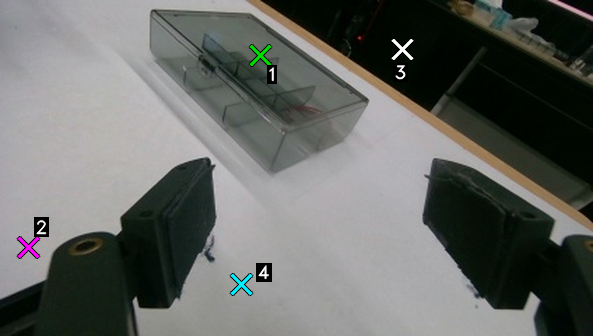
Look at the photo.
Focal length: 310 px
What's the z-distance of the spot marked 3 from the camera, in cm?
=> 170.6 cm.
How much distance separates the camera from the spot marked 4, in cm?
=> 17.1 cm.
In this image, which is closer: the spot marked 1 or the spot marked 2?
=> The spot marked 2.
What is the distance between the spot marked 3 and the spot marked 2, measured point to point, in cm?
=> 185.8 cm.
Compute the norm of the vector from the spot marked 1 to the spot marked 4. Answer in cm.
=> 27.5 cm.
